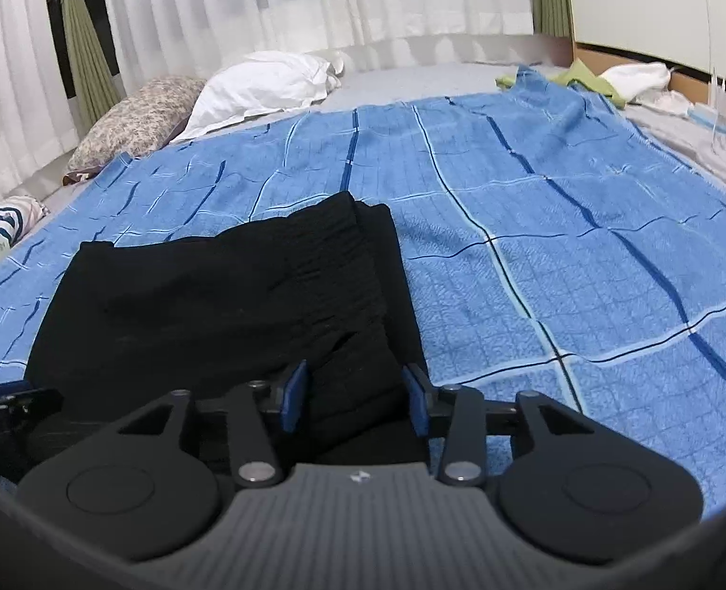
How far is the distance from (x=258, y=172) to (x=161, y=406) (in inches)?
16.77

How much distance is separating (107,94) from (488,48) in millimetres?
1896

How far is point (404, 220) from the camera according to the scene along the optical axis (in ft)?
0.967

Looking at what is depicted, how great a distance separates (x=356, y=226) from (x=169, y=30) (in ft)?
5.828

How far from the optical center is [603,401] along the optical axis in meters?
0.137

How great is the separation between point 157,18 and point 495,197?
183.7 cm

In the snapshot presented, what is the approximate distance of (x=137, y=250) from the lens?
285 mm

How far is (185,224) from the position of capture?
37.6cm

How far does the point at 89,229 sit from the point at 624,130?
0.876 metres

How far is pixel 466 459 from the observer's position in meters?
0.061

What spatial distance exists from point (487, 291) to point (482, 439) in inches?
6.17

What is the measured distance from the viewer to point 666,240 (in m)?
0.208

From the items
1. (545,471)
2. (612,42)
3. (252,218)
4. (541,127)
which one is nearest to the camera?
(545,471)

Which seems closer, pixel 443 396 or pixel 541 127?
pixel 443 396

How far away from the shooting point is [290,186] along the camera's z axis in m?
0.395

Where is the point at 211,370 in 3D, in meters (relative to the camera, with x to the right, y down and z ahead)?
(-0.078, 0.039, 0.168)

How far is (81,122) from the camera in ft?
3.982

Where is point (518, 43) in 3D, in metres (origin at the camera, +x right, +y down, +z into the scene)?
(0.727, -1.165, 1.215)

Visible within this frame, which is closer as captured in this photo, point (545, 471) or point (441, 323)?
point (545, 471)

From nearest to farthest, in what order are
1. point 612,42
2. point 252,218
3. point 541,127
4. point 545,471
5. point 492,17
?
point 545,471 < point 252,218 < point 541,127 < point 612,42 < point 492,17

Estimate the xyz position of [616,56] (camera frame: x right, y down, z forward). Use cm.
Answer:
(89.5, -83.3, 77.9)

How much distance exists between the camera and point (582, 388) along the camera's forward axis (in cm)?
14.6

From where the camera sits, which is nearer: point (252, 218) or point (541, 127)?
point (252, 218)
